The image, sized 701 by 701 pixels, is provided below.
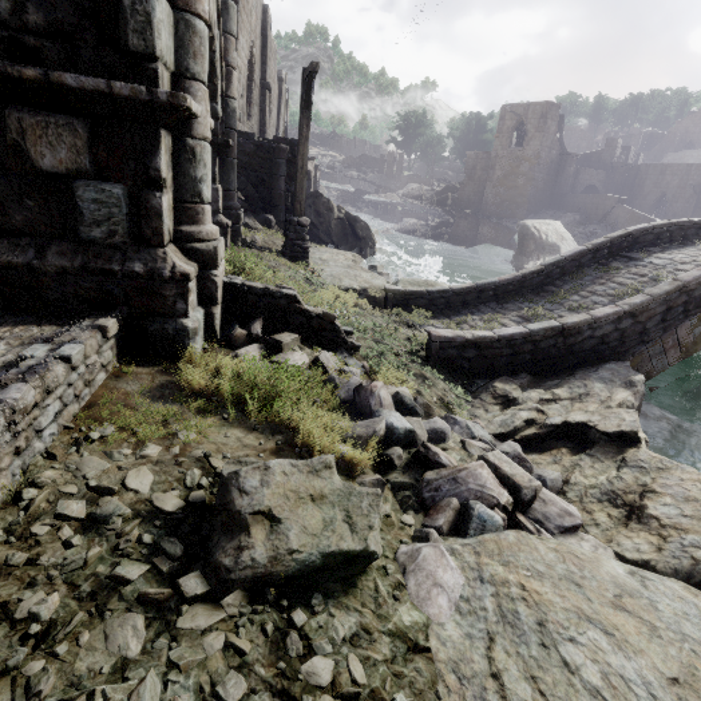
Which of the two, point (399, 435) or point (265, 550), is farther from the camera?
point (399, 435)

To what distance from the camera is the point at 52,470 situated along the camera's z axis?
10.6 ft

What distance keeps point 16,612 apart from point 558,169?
51.9 metres

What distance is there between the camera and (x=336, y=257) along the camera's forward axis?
1622 centimetres

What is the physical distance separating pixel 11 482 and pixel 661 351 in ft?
36.5

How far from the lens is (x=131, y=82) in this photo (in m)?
4.30

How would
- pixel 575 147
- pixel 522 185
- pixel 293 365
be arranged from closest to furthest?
pixel 293 365
pixel 522 185
pixel 575 147

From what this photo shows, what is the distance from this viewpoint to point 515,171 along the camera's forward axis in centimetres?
4355

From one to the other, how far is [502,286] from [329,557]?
1077 cm

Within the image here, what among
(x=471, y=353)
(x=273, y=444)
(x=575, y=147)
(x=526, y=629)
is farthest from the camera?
(x=575, y=147)

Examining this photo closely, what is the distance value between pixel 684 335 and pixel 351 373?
8018mm

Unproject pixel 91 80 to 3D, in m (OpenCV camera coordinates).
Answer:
(-2.39, -2.52, 4.07)

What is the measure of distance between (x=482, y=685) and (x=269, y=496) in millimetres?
1745

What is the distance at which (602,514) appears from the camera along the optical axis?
197 inches

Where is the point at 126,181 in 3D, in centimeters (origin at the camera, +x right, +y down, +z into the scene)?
(-234, -179, 462)

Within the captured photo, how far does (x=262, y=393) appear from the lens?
178 inches

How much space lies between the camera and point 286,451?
4.23 meters

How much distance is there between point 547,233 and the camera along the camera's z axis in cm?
2933

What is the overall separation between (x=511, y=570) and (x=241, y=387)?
305cm

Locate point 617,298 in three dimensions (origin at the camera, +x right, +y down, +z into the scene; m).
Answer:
(6.65, -1.29, 10.17)

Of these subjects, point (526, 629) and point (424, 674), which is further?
point (526, 629)

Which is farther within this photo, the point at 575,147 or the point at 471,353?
the point at 575,147

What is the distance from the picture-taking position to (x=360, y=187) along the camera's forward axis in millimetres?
74917
